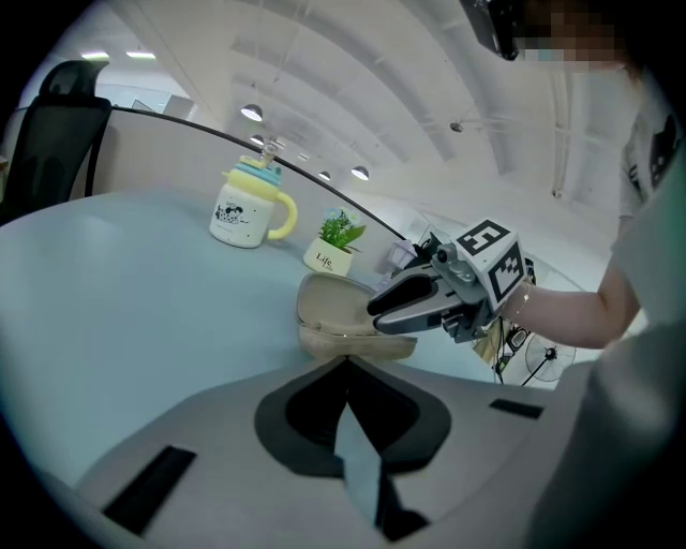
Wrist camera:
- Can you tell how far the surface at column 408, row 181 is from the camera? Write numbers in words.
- Four thousand thirty millimetres
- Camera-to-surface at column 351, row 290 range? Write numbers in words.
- Two hundred fifty-five millimetres
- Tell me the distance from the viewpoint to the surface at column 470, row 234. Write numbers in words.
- One hundred seventy-three millimetres
